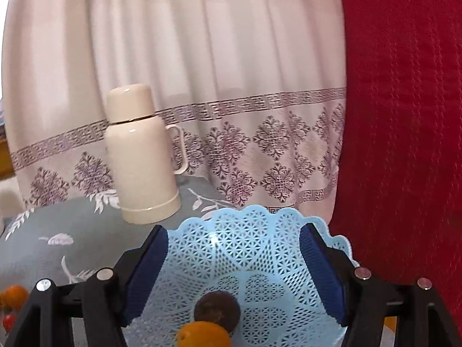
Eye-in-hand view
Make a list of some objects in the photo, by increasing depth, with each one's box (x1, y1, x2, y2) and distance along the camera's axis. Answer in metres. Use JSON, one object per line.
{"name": "dark brown round fruit", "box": [194, 291, 241, 333], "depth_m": 0.174}
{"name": "cream thermos jug", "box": [105, 84, 188, 224], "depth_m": 0.363}

